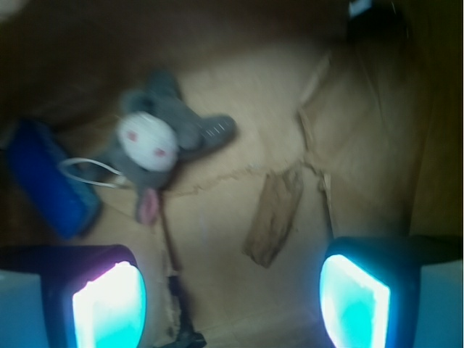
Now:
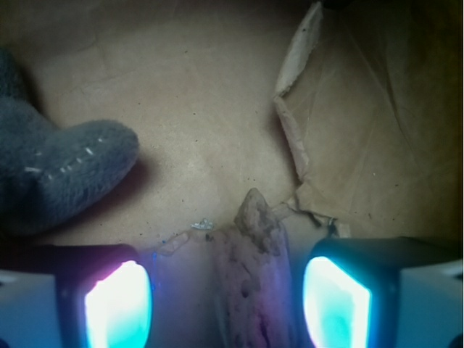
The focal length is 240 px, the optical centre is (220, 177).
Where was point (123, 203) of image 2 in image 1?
[217, 151]
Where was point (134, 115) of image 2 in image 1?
[225, 107]
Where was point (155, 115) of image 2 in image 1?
[235, 108]
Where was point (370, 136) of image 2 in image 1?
[359, 127]
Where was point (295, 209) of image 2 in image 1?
[304, 164]
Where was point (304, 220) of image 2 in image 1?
[308, 171]
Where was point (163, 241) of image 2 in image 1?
[234, 172]
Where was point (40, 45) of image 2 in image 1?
[178, 66]
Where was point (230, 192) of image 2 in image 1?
[270, 151]
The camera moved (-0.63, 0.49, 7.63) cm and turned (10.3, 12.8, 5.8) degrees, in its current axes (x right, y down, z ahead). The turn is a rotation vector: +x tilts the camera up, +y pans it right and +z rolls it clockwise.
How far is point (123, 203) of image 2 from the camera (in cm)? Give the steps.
In image 1: (217, 151)
Lens distortion: small
Without the rotation = (217, 151) rotated by (-10.3, -12.8, -5.8) degrees = (162, 197)
Disparity in x = 162 - 123 = 39 px
Pixels from centre = 162 - 220 = -58 px
Depth = (focal length * move right - pixels from centre * move ahead) / disparity = (240 * (-0.63) - (-58) * 7.63) / 39 = (-151.2 - (-442.54)) / 39 = 291.34 / 39 = 7.5 cm
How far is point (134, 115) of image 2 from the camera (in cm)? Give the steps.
In image 1: (225, 107)
Lens distortion: small
Without the rotation = (225, 107) rotated by (-10.3, -12.8, -5.8) degrees = (167, 154)
Disparity in y = 154 - 115 = 39 px
Pixels from centre = 154 - 177 = -23 px
Depth = (focal length * move down - pixels from centre * move ahead) / disparity = (240 * 0.49 - (-23) * 7.63) / 39 = (117.6 - (-175.49)) / 39 = 293.09 / 39 = 7.5 cm
